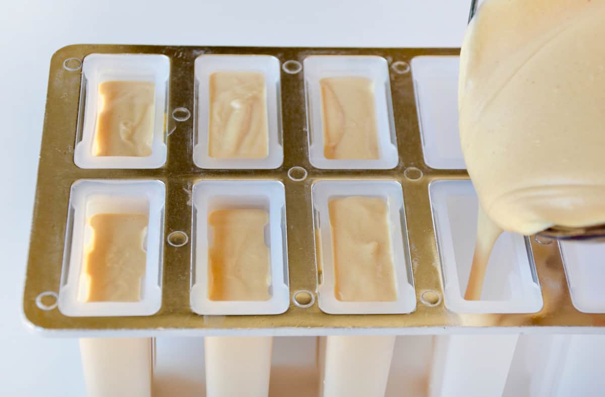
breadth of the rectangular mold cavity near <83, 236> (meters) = 0.03
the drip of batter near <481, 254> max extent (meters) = 0.03
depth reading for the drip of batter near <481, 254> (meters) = 0.47
